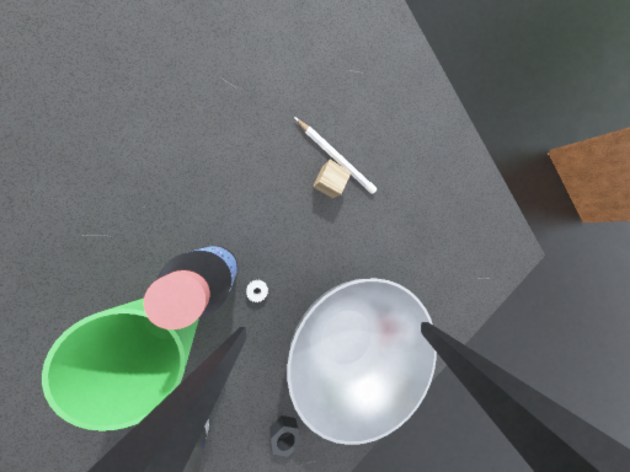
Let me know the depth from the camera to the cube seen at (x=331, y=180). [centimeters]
27.1
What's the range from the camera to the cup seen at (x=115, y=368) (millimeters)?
189
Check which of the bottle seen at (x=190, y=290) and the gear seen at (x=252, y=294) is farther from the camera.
gear
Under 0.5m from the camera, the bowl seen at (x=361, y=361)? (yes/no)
yes
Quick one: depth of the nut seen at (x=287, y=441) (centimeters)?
28.0
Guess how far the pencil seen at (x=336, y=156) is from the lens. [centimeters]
29.5
